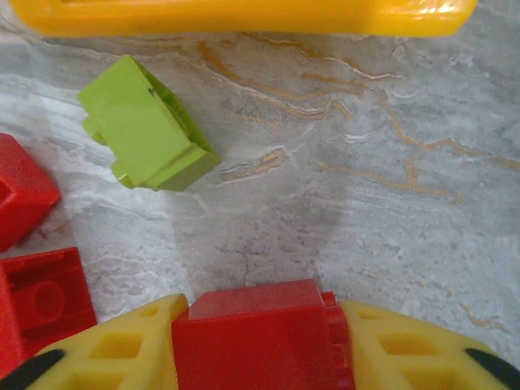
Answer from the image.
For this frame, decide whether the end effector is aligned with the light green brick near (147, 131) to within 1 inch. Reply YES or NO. NO.
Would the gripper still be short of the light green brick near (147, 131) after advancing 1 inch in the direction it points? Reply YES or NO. NO.
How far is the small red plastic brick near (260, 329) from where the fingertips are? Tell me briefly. The distance separating the small red plastic brick near (260, 329) from the fingertips is 19 millimetres.
